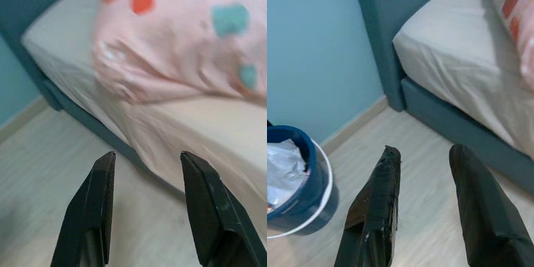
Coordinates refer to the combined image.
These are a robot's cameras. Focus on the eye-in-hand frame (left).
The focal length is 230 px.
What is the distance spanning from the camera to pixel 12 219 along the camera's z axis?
32.32 inches

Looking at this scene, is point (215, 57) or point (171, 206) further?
point (171, 206)

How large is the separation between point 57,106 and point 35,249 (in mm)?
560

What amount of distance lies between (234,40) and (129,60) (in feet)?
0.512

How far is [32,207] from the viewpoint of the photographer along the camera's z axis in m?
0.829

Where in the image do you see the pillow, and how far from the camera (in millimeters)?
(193, 50), 339 millimeters

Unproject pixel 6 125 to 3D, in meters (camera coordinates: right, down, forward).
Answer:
(-0.539, -0.032, 0.947)

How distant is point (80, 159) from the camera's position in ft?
2.885

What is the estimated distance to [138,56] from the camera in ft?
1.198

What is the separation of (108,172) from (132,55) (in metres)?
0.313

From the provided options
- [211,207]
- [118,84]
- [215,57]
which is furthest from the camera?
[118,84]

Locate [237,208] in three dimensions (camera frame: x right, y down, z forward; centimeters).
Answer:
(3.3, 2.4, 7.3)

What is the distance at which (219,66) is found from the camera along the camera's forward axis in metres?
0.345

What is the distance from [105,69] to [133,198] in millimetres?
512

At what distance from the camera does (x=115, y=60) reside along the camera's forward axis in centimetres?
37.0

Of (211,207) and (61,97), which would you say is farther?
(61,97)

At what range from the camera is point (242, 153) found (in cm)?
35.1

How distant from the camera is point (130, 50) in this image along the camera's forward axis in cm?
36.2
